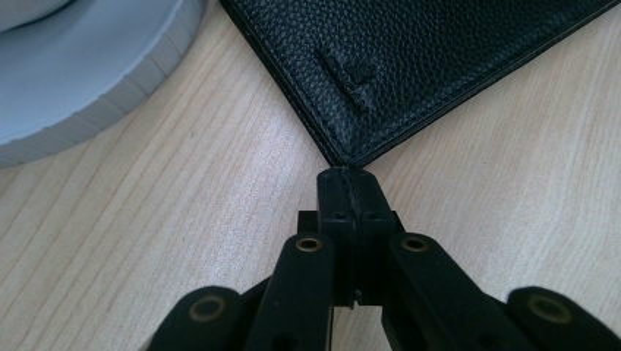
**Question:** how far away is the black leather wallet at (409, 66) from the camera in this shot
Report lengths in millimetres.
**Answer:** 112

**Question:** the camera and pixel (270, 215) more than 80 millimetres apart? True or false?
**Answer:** true

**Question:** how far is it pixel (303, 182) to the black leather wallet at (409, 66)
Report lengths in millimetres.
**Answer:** 56

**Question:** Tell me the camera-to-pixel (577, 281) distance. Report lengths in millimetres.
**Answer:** 112

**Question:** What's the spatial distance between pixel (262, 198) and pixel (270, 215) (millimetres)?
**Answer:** 7

